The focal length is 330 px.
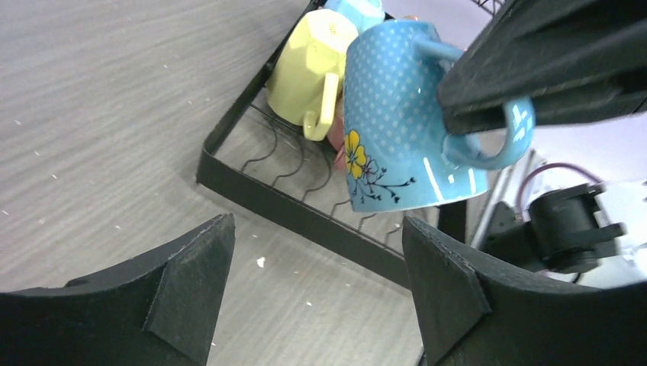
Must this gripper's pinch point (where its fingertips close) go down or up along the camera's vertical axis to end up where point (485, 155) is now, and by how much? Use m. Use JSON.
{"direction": "up", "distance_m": 0.032}

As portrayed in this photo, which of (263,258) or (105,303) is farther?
(263,258)

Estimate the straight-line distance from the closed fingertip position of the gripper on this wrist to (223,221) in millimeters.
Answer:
41

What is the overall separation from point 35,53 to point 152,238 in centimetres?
23.0

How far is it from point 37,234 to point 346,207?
0.279 m

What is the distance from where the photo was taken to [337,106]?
0.361 m

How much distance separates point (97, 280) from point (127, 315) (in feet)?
0.050

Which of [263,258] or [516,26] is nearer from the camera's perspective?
[516,26]

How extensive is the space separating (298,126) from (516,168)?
1.450 feet

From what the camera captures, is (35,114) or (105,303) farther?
(35,114)

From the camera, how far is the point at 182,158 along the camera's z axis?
1.128ft

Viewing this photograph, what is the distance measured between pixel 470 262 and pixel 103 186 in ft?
1.043

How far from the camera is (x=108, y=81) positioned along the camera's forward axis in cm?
35.0

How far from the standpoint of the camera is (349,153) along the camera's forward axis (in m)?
0.202

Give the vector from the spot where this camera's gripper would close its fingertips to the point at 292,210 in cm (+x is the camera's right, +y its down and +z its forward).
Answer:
(-2.5, 0.5, 14.8)

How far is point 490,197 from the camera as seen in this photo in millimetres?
532

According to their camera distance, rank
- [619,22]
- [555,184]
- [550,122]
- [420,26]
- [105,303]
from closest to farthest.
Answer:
[105,303], [619,22], [550,122], [420,26], [555,184]

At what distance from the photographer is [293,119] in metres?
0.387

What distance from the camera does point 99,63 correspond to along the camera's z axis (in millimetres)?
355

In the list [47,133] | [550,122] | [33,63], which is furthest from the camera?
[33,63]

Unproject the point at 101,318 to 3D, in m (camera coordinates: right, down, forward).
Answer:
(-0.041, 0.025, 0.061)

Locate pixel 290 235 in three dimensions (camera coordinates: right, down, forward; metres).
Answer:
(-0.035, 0.054, 0.352)

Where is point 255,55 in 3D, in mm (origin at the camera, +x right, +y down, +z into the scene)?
(-95, -183, 464)

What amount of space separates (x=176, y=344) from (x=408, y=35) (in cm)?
17.9

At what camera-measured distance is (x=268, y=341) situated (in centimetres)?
29.3

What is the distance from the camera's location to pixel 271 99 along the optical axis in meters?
0.384

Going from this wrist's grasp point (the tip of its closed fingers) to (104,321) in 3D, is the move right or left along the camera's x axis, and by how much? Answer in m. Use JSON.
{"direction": "left", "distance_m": 0.039}
